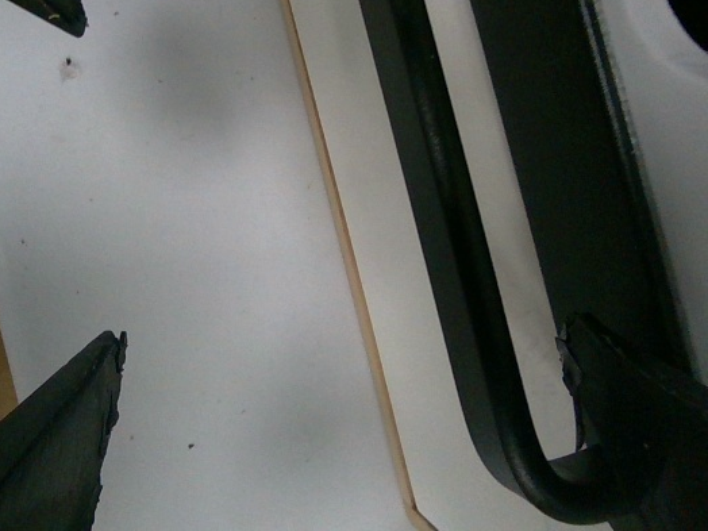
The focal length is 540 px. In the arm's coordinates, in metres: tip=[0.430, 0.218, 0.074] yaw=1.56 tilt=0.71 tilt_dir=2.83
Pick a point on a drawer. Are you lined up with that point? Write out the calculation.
Drawer: pixel (643, 112)
Where the gripper would land if it went straight down: (204, 306)
Error right in the image ~ 0.049 m
Error up in the image ~ 0.039 m
Image right, in the arm's axes = (cos(yaw), sin(yaw)) = (cos(1.56), sin(1.56)) = (0.011, 1.000)
Image up, in the arm's axes = (-sin(yaw), cos(yaw)) = (-1.000, 0.011)
Move = error right * image right + error up * image up = 0.049 * (0.011, 1.000) + 0.039 * (-1.000, 0.011) = (-0.038, 0.049) m
New position = tip + move = (0.430, 0.218) + (-0.038, 0.049) = (0.392, 0.267) m
Distance to move = sqrt((-0.038)**2 + 0.049**2) = 0.062 m
Lined up (within 0.02 m)? 0.062 >= 0.02, so no
